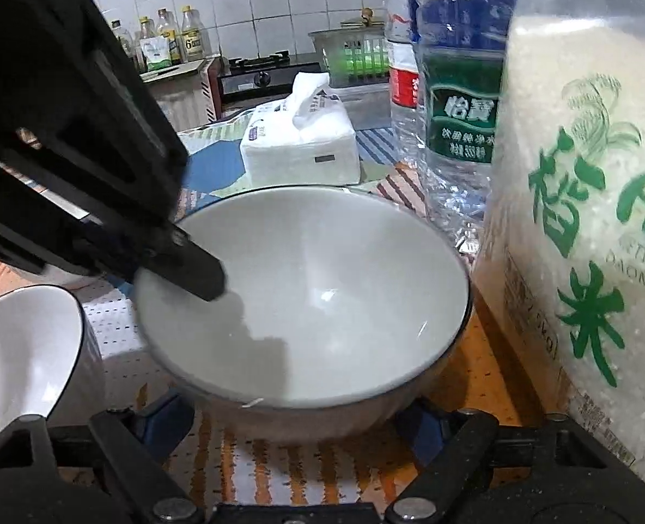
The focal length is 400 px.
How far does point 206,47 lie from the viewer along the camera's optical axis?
144.5cm

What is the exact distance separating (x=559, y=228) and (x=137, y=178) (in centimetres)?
11.8

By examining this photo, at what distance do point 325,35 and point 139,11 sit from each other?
130.8cm

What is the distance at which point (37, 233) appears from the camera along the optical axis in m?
0.127

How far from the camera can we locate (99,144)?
93 mm

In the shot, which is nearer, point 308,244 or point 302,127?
point 308,244

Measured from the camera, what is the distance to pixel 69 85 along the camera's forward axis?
0.246ft

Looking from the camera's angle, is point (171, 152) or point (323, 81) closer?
point (171, 152)

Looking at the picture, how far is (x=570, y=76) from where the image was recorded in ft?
0.317

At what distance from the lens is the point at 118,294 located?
0.250 m

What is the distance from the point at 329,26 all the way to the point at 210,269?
5.441 feet

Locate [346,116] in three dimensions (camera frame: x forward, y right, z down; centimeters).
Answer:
(33.7, 2.1, -12.6)

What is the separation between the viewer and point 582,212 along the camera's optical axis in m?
0.089

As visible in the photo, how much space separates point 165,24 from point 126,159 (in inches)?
64.33

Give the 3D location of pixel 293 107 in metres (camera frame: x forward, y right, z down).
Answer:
(0.352, -0.024, -0.141)

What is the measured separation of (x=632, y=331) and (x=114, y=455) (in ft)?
0.389

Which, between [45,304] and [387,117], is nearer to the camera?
[45,304]

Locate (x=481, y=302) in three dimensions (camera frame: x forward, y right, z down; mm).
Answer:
(202, 84, 20)

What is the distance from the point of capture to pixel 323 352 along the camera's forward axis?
16.4 cm

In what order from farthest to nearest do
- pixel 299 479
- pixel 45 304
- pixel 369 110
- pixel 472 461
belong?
pixel 369 110
pixel 45 304
pixel 299 479
pixel 472 461

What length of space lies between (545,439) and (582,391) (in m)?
0.038

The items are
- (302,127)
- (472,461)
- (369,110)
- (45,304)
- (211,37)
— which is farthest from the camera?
(211,37)

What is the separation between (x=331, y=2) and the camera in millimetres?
1427
